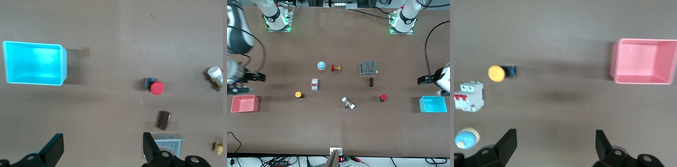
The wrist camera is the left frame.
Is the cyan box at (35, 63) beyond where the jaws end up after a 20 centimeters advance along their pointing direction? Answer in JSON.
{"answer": true}
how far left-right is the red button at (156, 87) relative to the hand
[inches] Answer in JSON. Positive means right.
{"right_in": 5.5}
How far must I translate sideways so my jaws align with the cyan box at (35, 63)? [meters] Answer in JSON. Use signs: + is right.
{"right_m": -0.234}
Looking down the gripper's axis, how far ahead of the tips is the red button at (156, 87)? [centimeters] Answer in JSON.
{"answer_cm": 23.4}
